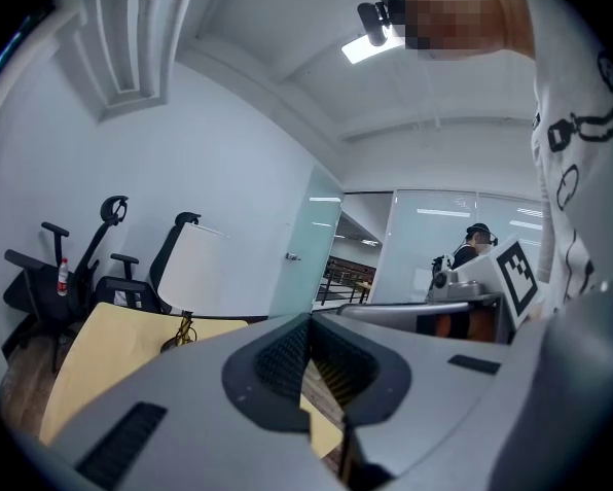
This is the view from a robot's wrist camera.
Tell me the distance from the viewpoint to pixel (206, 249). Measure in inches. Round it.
12 inches
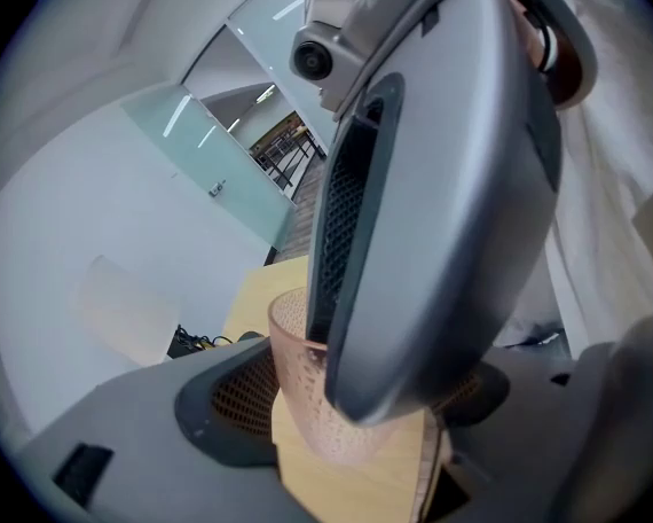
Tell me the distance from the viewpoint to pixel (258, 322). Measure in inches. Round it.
18 inches
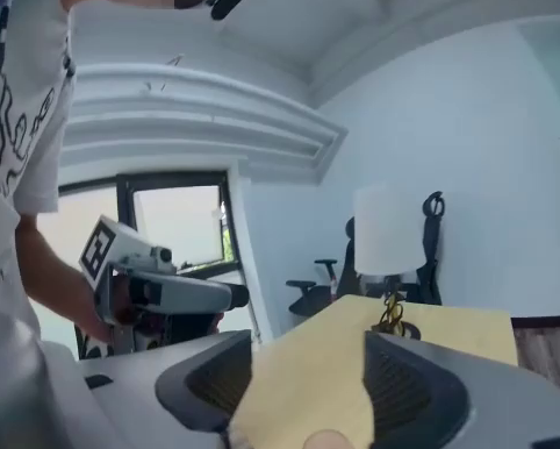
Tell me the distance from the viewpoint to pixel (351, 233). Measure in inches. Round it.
44 inches
